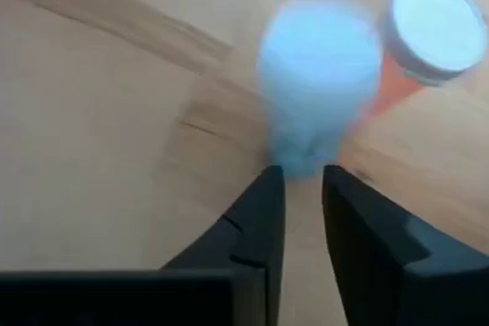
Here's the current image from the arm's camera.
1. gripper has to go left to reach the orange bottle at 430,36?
no
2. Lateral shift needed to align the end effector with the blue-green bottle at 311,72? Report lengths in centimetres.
left by 0.3 cm
